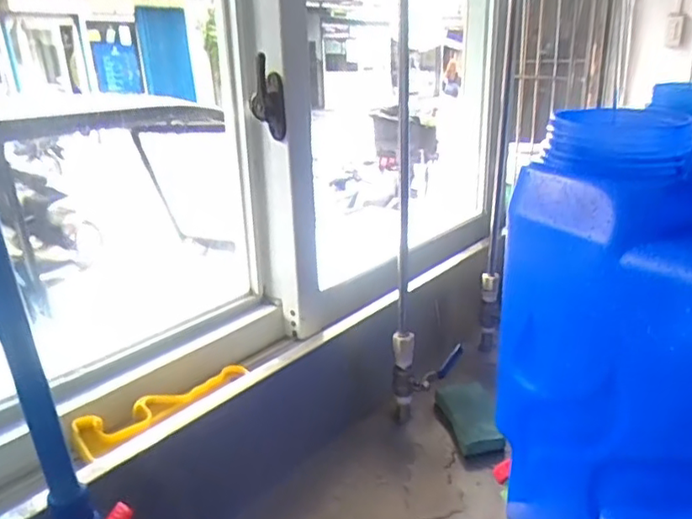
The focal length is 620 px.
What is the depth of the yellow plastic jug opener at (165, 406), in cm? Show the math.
Edge pixels: (77, 457), (241, 365)
Actual span ≈ 19.7 cm
Span in the image = √((241 − 77)² + (457 − 365)²) = 188 px
Distance from the camera = focal length × actual span / span in the image = 620 × 19.7 / 188 = 65.0 cm
